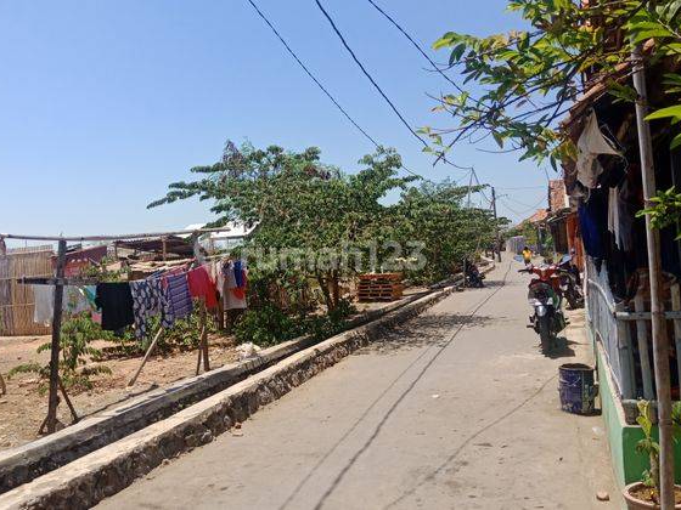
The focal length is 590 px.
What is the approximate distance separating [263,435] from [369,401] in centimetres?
166

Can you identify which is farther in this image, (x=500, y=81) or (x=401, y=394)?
(x=401, y=394)

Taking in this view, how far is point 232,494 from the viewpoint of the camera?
15.7ft

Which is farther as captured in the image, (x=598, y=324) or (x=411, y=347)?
(x=411, y=347)

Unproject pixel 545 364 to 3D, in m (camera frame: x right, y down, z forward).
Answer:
(3.11, 1.68, 9.18)

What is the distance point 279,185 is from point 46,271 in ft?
26.8

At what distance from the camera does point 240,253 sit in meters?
11.9

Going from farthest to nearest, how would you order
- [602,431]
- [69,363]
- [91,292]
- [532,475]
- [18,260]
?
1. [18,260]
2. [91,292]
3. [69,363]
4. [602,431]
5. [532,475]

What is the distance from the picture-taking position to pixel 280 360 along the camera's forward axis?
10.5 m

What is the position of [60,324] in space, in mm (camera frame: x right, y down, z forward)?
(-3419, 853, 7047)

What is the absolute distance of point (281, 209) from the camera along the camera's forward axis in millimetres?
13199

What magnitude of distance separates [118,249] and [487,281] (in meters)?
18.5

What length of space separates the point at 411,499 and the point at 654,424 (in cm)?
178

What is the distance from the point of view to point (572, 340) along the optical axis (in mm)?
11174

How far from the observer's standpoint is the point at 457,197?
1226 inches

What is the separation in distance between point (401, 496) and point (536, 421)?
92.4 inches

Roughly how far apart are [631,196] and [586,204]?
0.47 m

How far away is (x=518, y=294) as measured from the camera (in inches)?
837

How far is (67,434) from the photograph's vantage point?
232 inches

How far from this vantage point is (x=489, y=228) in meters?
38.6

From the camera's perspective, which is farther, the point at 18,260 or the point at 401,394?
the point at 18,260

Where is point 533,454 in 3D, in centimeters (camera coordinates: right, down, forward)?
(171, 179, 537)

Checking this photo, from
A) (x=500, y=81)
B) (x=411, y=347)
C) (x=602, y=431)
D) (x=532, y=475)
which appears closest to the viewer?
(x=500, y=81)
